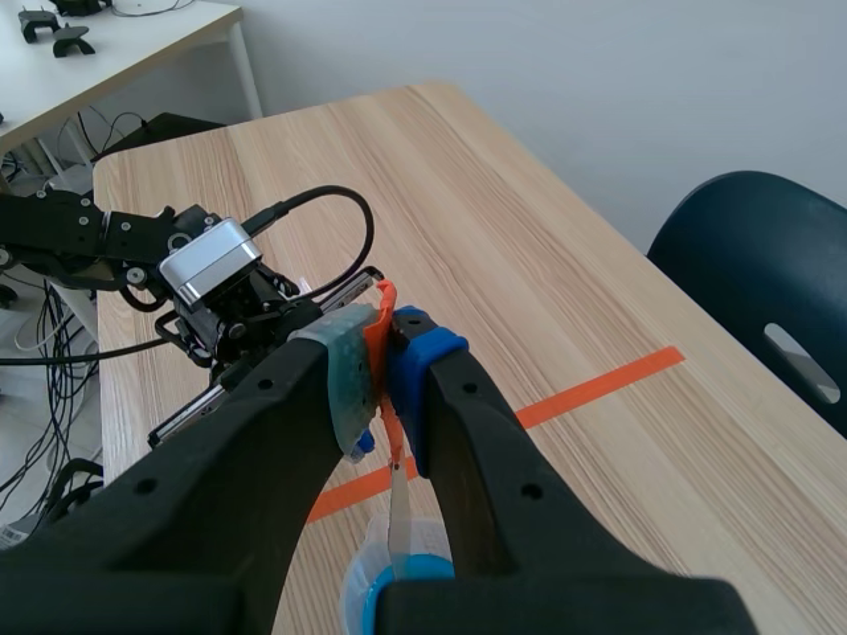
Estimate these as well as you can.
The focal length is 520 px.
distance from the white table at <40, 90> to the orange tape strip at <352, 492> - 998mm
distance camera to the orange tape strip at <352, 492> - 434mm
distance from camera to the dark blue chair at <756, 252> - 584mm
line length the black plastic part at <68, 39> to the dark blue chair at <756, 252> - 1279mm
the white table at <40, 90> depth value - 938mm
